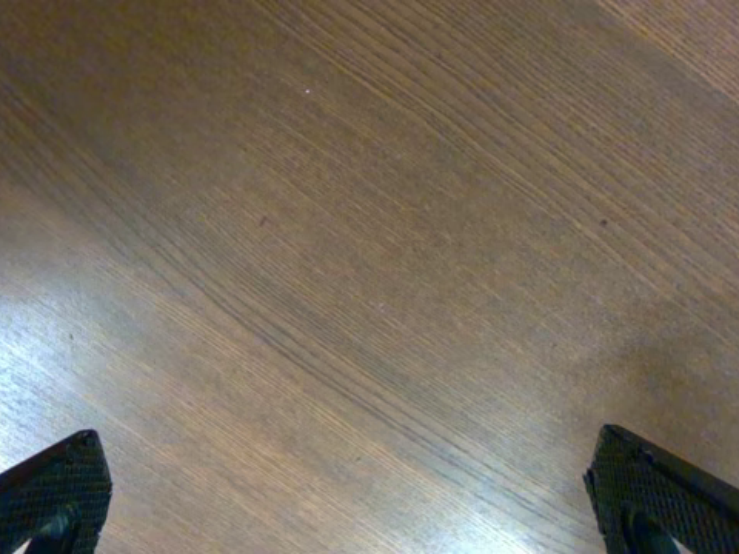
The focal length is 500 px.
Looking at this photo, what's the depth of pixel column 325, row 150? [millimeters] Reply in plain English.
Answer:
Pixel column 325, row 150 sits 294 millimeters from the camera.
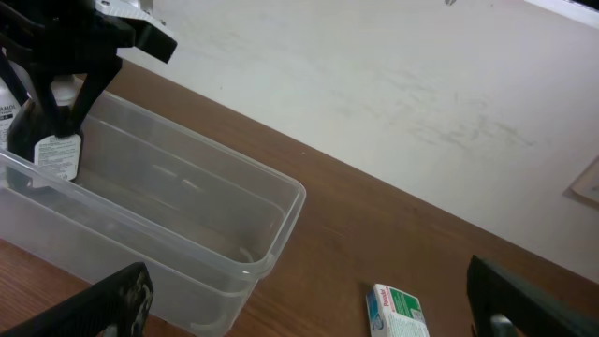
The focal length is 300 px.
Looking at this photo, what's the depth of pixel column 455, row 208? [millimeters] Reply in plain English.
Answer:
Pixel column 455, row 208 sits 627 millimeters from the camera.
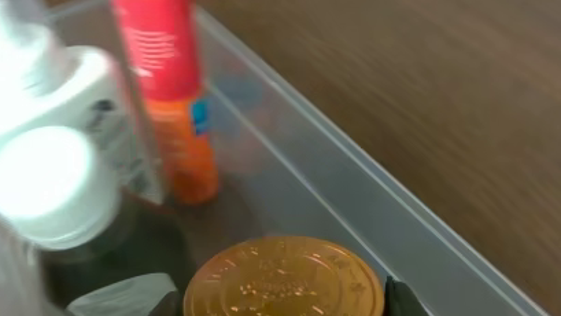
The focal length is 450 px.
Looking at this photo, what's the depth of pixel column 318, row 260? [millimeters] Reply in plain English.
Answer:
Pixel column 318, row 260 sits 85 millimeters from the camera.
